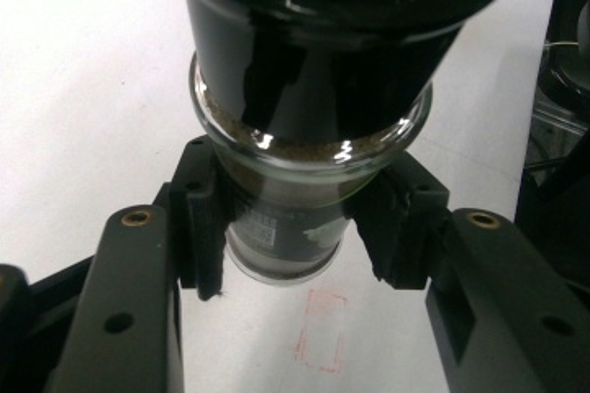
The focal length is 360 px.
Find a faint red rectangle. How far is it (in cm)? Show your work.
Pixel: (322, 339)
Edges: (315, 367), (333, 294)
Apparent size = sqrt((333 - 315)^2 + (367 - 294)^2) = 75 px
Real size ≈ 4.3 cm
Distance from the camera = focal length * real size / apparent size = 360 * 4.3 / 75 = 20.6 cm
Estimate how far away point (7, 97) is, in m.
0.270
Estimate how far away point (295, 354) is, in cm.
20.4
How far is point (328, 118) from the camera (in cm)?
6.4
